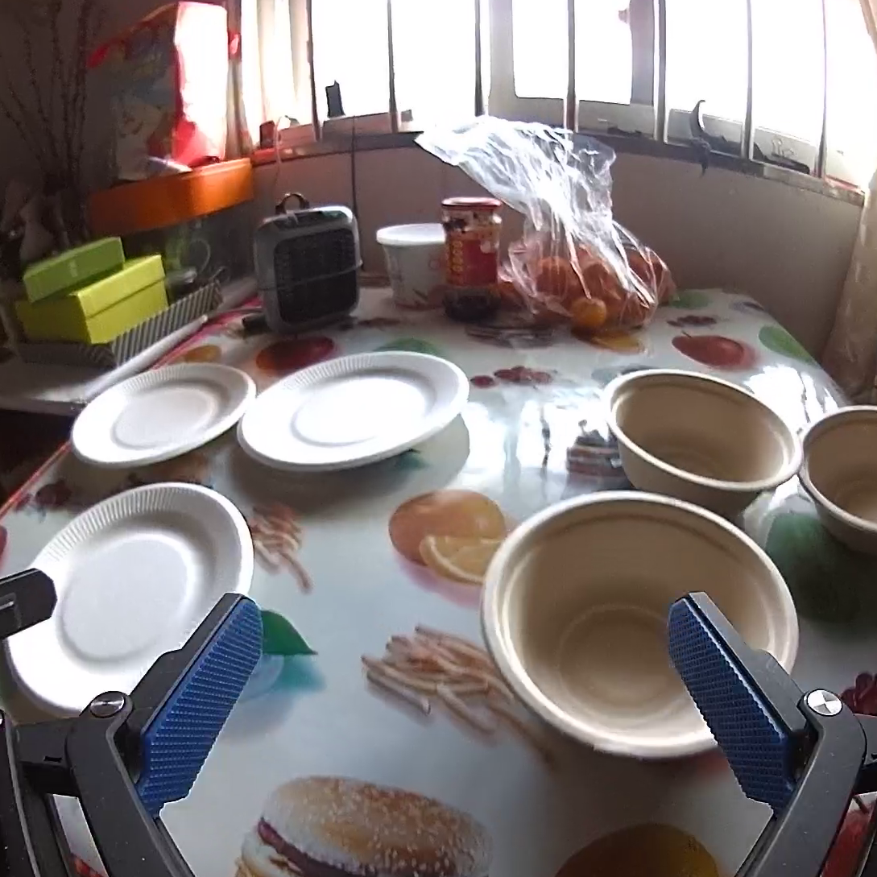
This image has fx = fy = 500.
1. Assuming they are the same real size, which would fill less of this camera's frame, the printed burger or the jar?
The jar.
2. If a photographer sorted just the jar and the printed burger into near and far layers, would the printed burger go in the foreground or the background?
The foreground.
